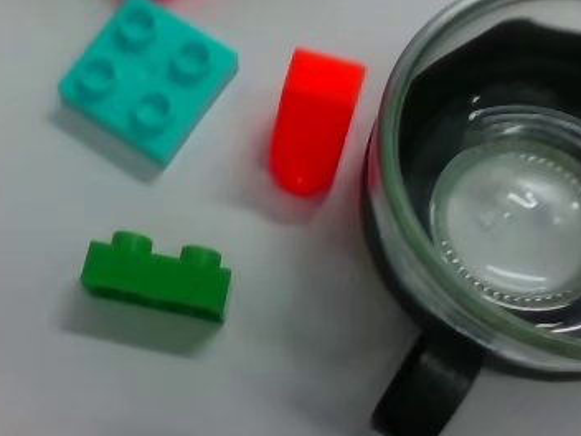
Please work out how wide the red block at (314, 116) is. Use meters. 0.016
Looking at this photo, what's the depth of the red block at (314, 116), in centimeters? 21.4
